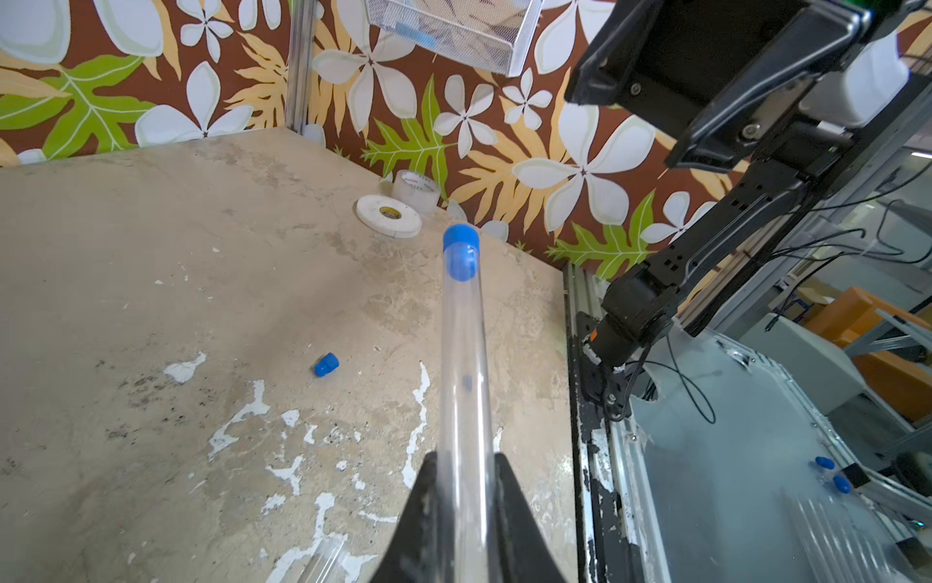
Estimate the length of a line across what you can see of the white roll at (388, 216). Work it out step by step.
Actual size ~ 11.8 cm
Edges: (356, 205), (421, 227)
Size in the image = sqrt((421 - 356)**2 + (227 - 205)**2) = 69 px
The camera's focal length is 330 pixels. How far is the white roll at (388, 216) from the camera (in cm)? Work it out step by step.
Depth = focal length * actual size / size in the image = 330 * 11.8 / 69 = 56.4 cm
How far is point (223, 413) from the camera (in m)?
0.266
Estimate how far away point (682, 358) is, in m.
0.647
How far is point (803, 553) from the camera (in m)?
0.392
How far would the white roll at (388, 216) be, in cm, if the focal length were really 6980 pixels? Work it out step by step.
Depth = focal length * actual size / size in the image = 6980 * 11.8 / 69 = 1193.7 cm
